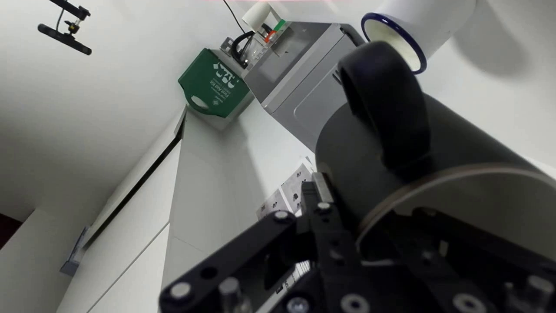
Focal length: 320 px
> Tell me: the dark mug at (373, 152) or the surface at (400, 243), which is nearer the camera? Reply in plain English.
It looks like the surface at (400, 243) is nearer.
> Please report the distance between the lens and the handle at (390, 104). Reply in plain English.
Its depth is about 113 mm.
> Compute the depth of the surface at (109, 219) in camera coordinates. Reply in plain English.
The depth is 1256 mm.
